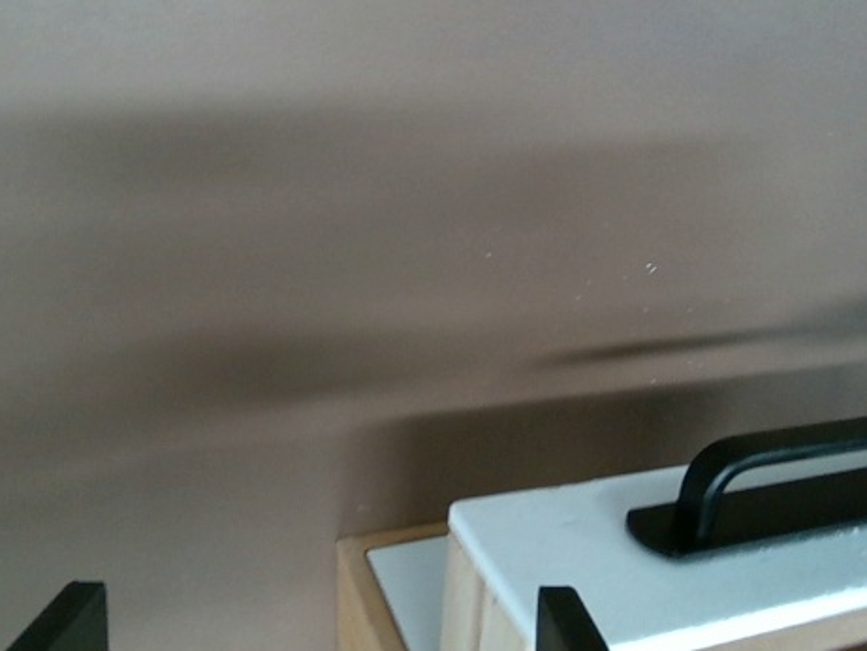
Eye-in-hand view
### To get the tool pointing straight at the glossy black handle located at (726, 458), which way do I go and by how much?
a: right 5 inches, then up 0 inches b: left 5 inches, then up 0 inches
a

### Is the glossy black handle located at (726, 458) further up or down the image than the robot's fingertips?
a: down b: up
b

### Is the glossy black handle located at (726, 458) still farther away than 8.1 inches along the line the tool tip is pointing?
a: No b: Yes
a

